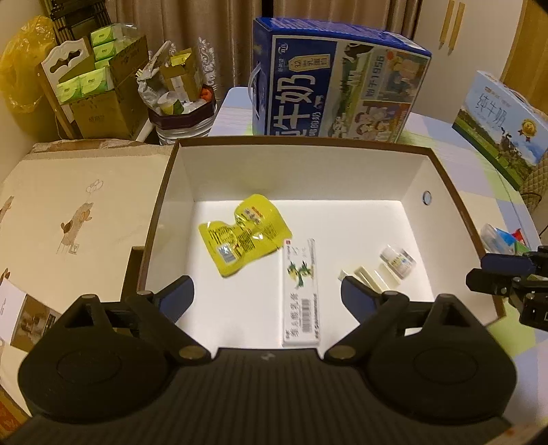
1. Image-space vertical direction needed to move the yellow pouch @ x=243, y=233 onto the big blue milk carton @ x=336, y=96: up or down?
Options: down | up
up
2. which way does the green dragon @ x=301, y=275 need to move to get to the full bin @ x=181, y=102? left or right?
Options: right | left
left
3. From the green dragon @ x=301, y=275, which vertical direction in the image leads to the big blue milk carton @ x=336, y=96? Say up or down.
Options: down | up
up
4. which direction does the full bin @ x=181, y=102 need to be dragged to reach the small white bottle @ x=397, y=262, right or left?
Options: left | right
right
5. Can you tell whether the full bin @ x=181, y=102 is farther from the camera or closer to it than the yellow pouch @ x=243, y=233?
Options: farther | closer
farther
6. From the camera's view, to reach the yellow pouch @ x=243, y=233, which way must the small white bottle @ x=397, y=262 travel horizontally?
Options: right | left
left
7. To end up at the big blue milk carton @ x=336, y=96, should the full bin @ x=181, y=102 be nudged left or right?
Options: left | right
right
